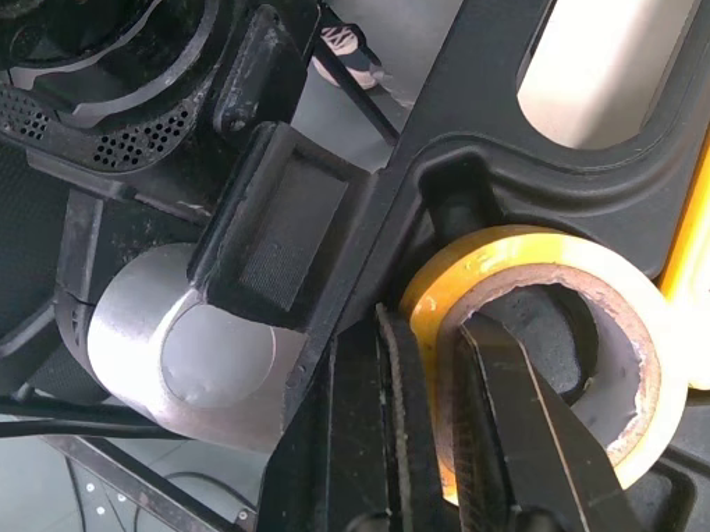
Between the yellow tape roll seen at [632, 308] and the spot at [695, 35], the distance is 5 centimetres.
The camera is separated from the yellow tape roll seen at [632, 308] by 9 centimetres.
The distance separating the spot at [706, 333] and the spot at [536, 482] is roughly 6 centimetres.
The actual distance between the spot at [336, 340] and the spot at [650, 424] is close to 6 centimetres.
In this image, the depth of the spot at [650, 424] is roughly 9 centimetres.
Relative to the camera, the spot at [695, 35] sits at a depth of 9 centimetres.
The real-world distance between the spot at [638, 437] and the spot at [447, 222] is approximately 5 centimetres.
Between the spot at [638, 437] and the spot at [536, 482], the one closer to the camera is the spot at [536, 482].
